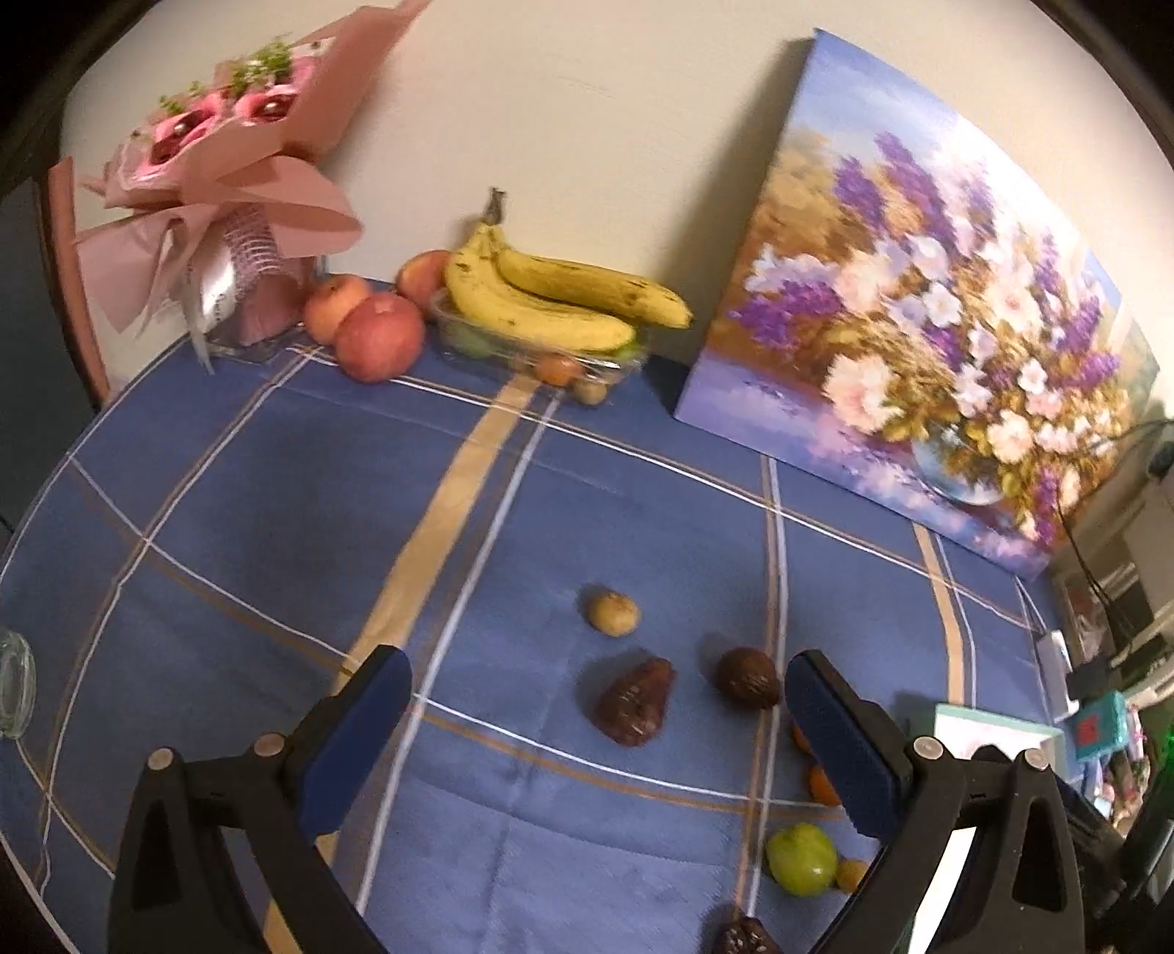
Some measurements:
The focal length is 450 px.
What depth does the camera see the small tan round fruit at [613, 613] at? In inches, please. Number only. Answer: 9.4
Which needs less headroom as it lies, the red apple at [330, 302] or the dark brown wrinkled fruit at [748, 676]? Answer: dark brown wrinkled fruit
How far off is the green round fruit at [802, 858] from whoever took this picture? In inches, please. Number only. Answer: 6.3
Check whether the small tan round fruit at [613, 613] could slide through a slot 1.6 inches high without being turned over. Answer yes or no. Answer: yes
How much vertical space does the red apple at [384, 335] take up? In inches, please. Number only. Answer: 2.2
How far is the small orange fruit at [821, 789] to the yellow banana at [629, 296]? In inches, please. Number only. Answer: 14.6
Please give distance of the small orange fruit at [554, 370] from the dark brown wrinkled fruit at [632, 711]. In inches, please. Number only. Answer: 10.6
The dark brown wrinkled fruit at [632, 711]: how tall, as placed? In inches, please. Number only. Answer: 0.9
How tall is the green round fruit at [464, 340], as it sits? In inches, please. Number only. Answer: 1.4
